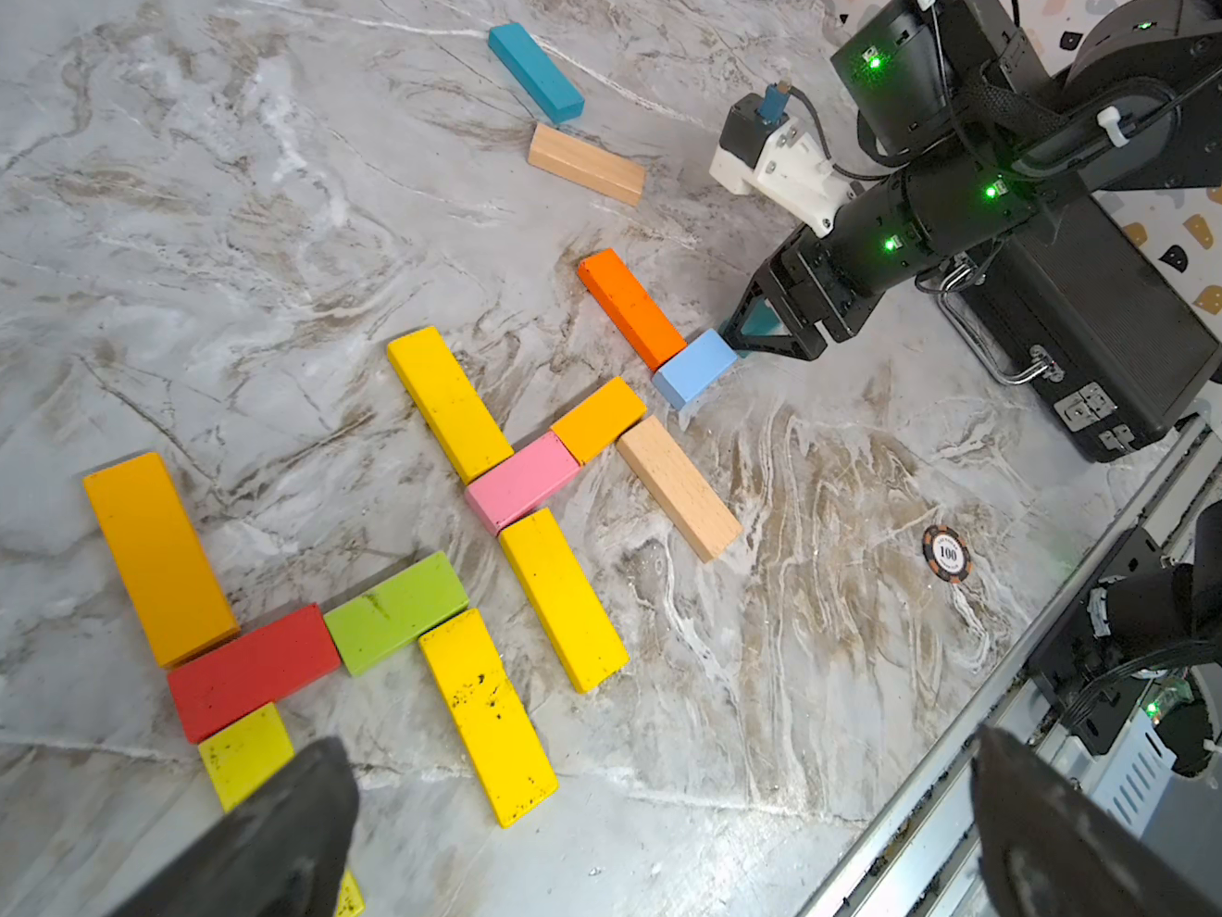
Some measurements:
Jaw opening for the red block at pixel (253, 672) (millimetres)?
29 mm
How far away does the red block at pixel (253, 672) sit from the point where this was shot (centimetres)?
27.0 cm
